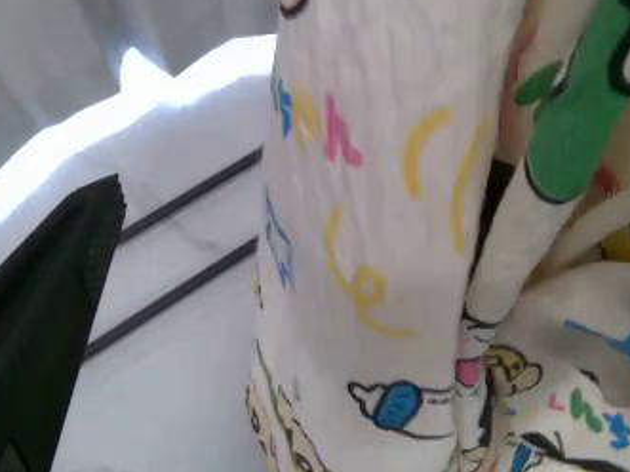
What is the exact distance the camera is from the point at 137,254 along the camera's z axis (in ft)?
3.132

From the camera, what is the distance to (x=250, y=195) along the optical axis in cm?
99.6

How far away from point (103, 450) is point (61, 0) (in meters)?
0.645

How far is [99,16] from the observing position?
0.966 metres

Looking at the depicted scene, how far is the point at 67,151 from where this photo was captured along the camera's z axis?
3.456ft

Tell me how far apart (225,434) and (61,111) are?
1.974 feet

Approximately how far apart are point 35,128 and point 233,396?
0.560 meters

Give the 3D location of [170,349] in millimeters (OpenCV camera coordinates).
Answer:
(-203, 159, 876)

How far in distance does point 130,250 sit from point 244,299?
20.2 centimetres

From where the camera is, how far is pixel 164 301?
35.90 inches

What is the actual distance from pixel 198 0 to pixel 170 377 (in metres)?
0.617

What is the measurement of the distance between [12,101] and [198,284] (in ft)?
1.378

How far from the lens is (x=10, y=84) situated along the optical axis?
0.947 meters

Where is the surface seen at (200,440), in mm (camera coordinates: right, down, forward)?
(-148, 266, 815)

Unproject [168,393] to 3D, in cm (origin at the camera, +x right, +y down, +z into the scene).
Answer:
(-19.8, 21.2, 84.5)

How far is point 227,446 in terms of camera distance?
810mm

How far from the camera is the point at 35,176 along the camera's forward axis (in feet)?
3.383

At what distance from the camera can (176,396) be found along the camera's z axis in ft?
2.762
